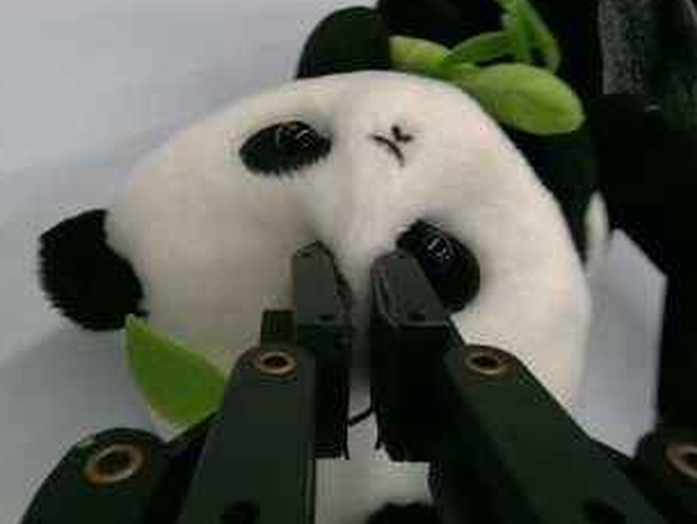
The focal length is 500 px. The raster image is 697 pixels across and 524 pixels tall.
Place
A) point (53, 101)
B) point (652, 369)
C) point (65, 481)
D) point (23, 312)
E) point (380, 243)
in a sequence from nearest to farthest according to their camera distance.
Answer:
point (65, 481) → point (380, 243) → point (23, 312) → point (53, 101) → point (652, 369)

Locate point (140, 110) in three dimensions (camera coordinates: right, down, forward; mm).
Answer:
(-98, -71, 225)

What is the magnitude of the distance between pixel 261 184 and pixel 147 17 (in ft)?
0.700

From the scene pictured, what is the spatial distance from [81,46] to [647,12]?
0.829ft

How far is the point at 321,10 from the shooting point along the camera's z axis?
391 millimetres

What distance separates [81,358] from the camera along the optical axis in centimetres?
15.5

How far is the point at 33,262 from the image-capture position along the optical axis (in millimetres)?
161

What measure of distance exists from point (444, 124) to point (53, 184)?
0.145 m

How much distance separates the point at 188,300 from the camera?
0.117 m

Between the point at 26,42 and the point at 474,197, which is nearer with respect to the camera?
the point at 474,197

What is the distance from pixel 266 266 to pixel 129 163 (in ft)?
0.416

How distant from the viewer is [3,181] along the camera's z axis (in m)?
0.168

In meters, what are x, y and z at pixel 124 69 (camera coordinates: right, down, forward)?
(-0.110, -0.094, 0.232)

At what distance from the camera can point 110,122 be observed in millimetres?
211

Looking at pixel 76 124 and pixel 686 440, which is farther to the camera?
pixel 76 124

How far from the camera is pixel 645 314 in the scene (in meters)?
0.439

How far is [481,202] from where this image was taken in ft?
0.382

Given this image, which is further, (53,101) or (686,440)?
(53,101)

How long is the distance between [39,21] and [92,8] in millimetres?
34

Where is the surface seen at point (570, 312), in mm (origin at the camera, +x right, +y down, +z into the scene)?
(48, 11, 113)

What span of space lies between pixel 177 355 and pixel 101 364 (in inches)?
2.26

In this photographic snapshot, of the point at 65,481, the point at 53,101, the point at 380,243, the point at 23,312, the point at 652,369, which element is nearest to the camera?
the point at 65,481

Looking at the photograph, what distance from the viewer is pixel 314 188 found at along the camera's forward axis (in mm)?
108
